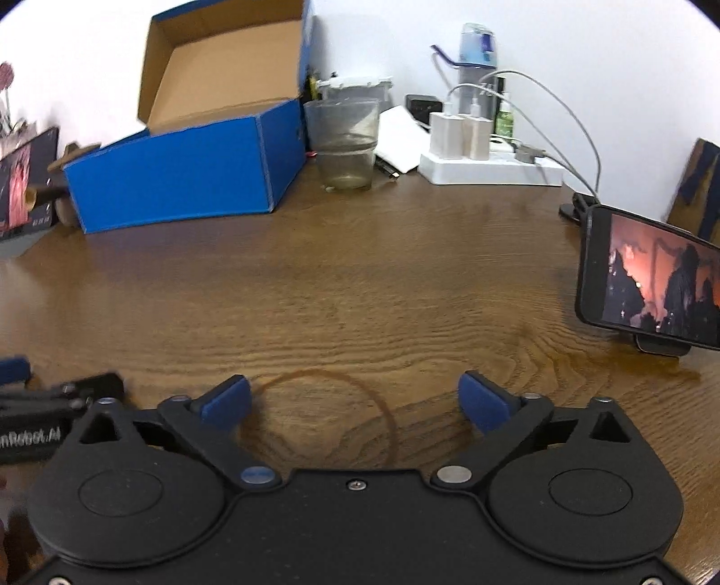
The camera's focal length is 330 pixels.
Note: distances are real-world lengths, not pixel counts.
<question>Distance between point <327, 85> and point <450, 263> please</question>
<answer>0.367 meters.</answer>
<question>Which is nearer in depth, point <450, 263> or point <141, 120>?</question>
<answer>Point <450, 263>.</answer>
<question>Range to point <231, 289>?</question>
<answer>0.227 meters.</answer>
